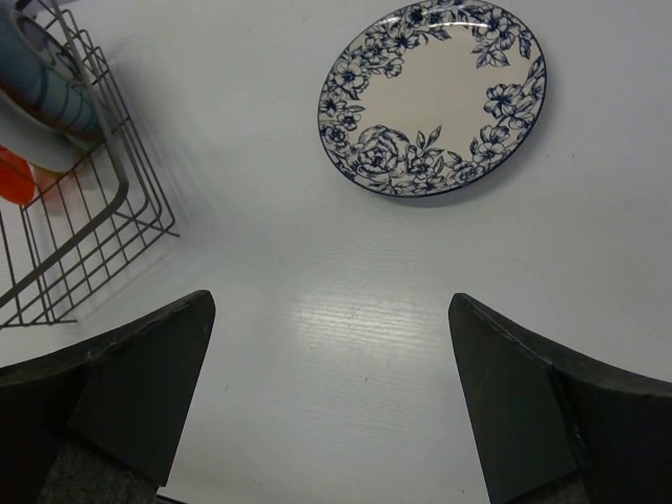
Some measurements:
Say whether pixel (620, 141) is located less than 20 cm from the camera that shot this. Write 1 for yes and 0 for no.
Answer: 0
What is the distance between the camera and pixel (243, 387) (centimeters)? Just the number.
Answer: 40.2
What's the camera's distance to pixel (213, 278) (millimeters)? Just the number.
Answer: 449
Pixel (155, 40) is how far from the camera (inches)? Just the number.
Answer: 23.6
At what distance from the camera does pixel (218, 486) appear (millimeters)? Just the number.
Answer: 384
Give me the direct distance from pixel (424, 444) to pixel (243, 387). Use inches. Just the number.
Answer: 7.1
